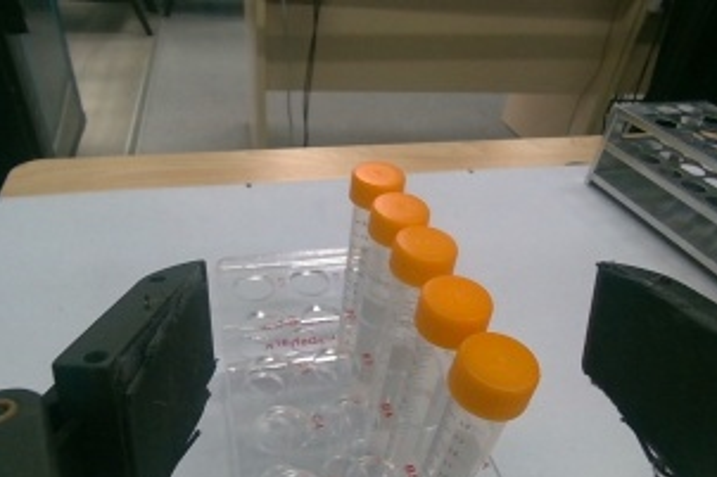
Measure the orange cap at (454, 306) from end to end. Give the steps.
Physical size ≈ 2.1 cm
Edge pixels: (444, 348), (462, 279)
Size in pixels = √((462 - 444)² + (348 - 279)²) = 71 px
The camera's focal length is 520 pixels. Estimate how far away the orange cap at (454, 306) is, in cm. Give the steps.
Distance from the camera = focal length · physical size / size in pixels = 520 · 2.1 / 71 = 15.4 cm
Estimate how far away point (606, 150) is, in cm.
44.2
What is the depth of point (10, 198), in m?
0.38
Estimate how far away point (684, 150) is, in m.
0.37
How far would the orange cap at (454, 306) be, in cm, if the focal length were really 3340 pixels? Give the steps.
Distance from the camera = focal length · physical size / size in pixels = 3340 · 2.1 / 71 = 98.8 cm
